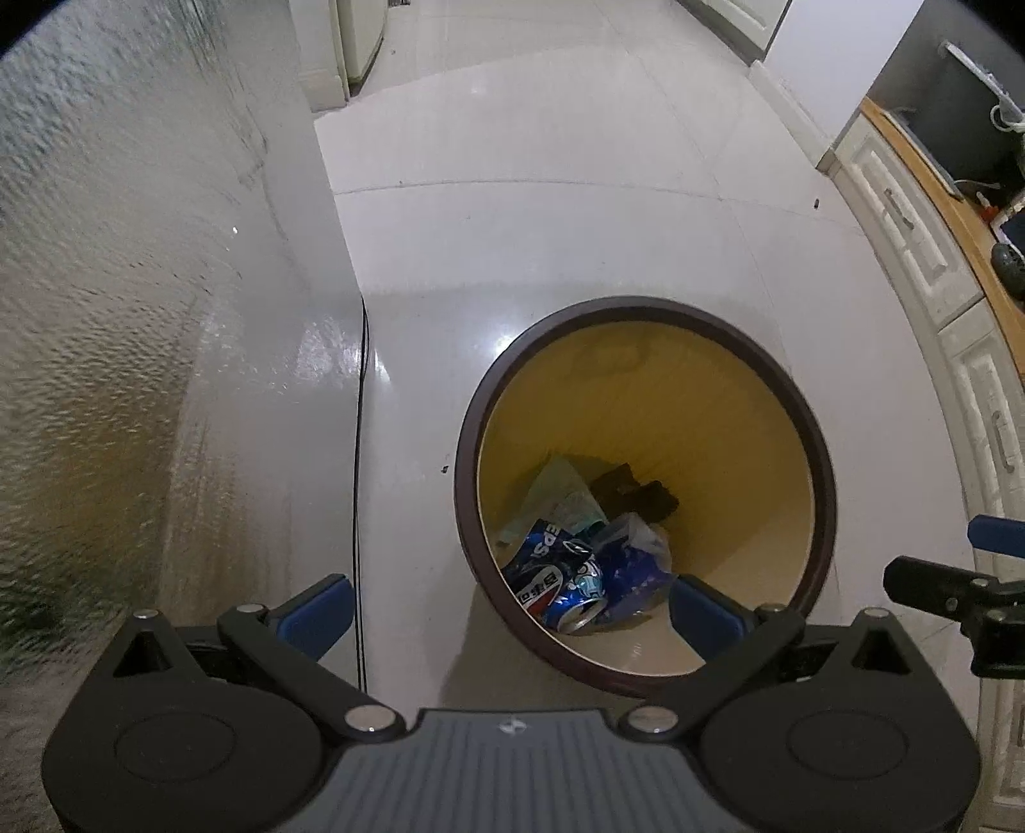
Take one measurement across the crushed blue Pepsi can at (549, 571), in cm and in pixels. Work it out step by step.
Physical size ~ 9.8 cm
Opposite edges: (519, 547), (599, 613)
Apparent size = sqrt((599 - 519)**2 + (613 - 547)**2) = 104 px
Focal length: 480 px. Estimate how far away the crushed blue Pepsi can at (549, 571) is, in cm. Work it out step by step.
Depth = focal length * physical size / apparent size = 480 * 9.8 / 104 = 45.2 cm
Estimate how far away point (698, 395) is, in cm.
36.2
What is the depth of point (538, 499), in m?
0.504
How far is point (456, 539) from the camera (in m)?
0.504
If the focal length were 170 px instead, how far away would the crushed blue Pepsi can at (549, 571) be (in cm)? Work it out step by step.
Depth = focal length * physical size / apparent size = 170 * 9.8 / 104 = 16.0 cm
